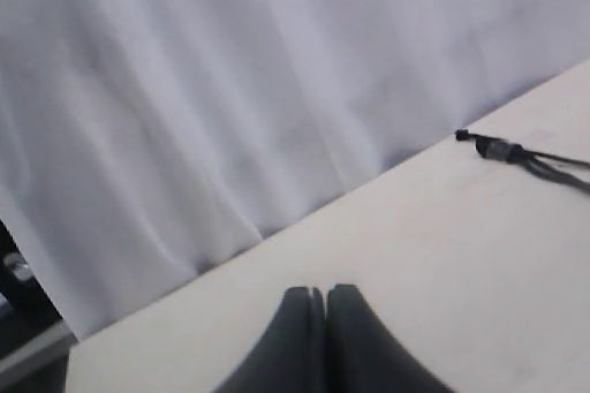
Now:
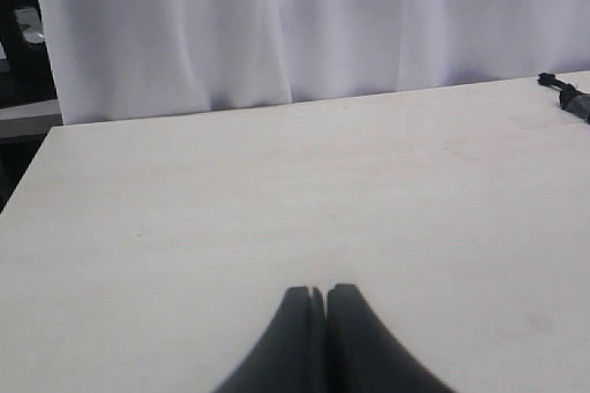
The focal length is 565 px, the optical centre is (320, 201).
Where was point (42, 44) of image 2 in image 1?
[32, 278]
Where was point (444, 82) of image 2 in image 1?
[381, 169]
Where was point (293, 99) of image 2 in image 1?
[263, 236]
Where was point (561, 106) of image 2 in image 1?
[481, 155]
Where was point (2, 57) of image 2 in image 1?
[3, 301]
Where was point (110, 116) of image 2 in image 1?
[114, 317]
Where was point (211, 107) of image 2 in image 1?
[197, 273]
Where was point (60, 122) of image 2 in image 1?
[75, 339]
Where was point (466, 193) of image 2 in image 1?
[431, 272]
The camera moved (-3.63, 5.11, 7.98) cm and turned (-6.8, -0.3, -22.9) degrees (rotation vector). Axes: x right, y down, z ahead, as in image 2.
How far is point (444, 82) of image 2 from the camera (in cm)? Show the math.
In image 1: (381, 169)
Lens distortion: small
Corrected for the turn = (381, 169) rotated by (6.8, 0.3, 22.9) degrees = (406, 130)
Parallax in y = 130 - 82 = 48 px
Pixels from centre = 130 - 201 = -71 px
Depth = (focal length · move down - pixels from centre · move ahead) / parallax = (565 · 5.11 - (-71) · 7.98) / 48 = (2887.15 - (-566.58)) / 48 = 3453.73 / 48 = 72.0 cm
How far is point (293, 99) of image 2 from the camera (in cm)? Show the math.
In image 1: (263, 236)
Lens distortion: small
Corrected for the turn = (263, 236) rotated by (6.8, 0.3, 22.9) degrees = (270, 146)
Parallax in y = 146 - 99 = 47 px
Pixels from centre = 146 - 201 = -55 px
Depth = (focal length · move down - pixels from centre · move ahead) / parallax = (565 · 5.11 - (-55) · 7.98) / 47 = (2887.15 - (-438.9)) / 47 = 3326.05 / 47 = 70.8 cm
